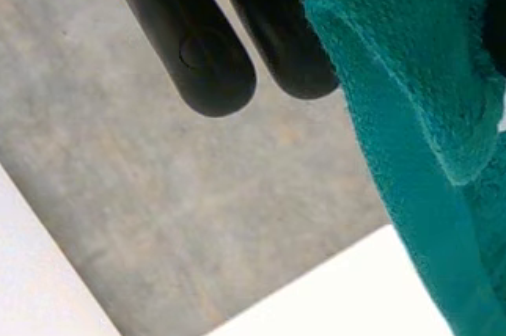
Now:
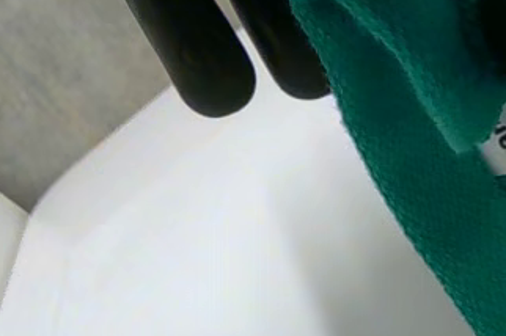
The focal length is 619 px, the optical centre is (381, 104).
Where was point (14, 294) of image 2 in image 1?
out of view
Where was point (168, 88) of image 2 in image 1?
[283, 288]
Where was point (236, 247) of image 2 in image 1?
out of view
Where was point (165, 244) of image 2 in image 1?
out of view
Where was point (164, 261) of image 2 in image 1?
out of view
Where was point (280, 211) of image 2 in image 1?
out of view
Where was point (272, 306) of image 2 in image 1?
out of view
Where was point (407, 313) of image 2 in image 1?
out of view
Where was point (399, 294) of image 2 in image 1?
out of view
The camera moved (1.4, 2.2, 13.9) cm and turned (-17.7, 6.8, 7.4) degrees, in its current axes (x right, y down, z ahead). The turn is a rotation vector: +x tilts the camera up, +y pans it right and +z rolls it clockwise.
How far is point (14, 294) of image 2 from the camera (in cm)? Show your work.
Same point in image 1: out of view, so can't triangulate
Depth ≈ 41.0 cm
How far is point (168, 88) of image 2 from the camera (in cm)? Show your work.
Same point in image 1: (283, 288)
Lens distortion: small
Without the rotation = (283, 288) rotated by (17.7, -6.8, -7.4) degrees = (224, 109)
Disparity in x = 224 - 168 = 56 px
Pixels from centre = 224 - 381 = -157 px
Depth = (focal length * move right - pixels from centre * move ahead) / disparity = (619 * 1.4 - (-157) * 13.9) / 56 = (866.6 - (-2182.3)) / 56 = 3048.9 / 56 = 54.4 cm
